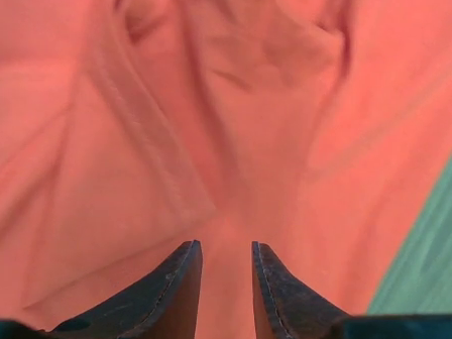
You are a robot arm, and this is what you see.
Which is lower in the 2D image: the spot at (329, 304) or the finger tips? The spot at (329, 304) is lower in the 2D image.
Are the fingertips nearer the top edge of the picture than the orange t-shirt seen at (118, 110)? No.
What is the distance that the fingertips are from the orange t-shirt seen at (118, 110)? Measured from the fingertips, the orange t-shirt is 7.2 centimetres away.
